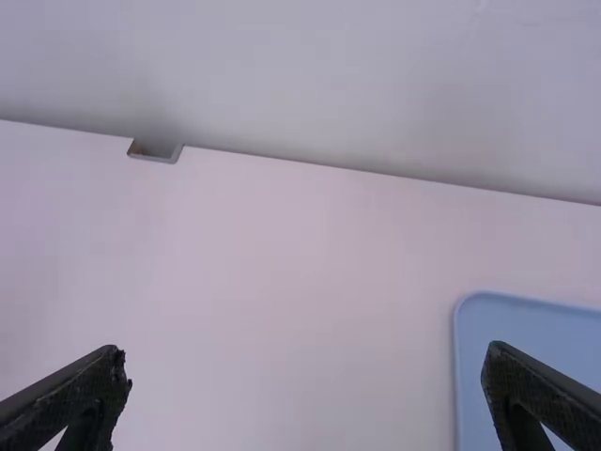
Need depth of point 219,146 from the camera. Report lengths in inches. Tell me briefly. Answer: Maybe 19.1 inches.
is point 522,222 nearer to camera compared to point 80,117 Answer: yes
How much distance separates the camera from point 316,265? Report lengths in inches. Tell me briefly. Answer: Roughly 15.0 inches from the viewpoint.
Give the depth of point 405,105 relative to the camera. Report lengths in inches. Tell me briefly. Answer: About 15.4 inches from the camera.
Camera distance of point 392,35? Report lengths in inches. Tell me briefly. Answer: Somewhere near 13.1 inches.
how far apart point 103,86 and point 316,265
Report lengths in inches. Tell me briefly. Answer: Best guess: 13.1 inches.
